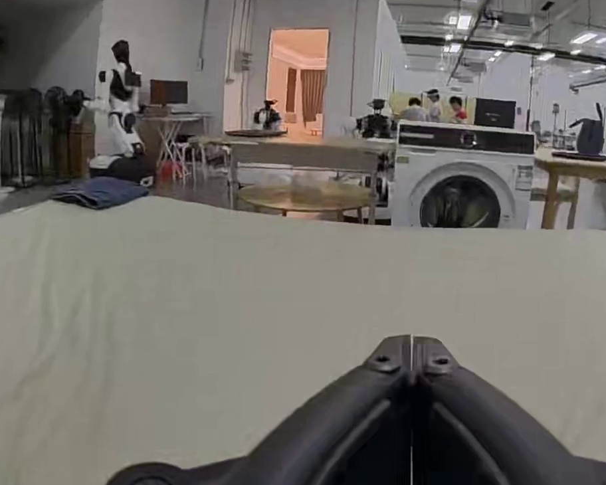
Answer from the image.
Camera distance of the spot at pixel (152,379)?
44.2 centimeters.

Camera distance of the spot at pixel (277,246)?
89.7 centimeters.

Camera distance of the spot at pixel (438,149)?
142.0 centimeters.

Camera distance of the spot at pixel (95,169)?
368.6 centimeters.

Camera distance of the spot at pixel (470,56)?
716.6 centimeters.

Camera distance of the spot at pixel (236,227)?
102.9 centimeters.

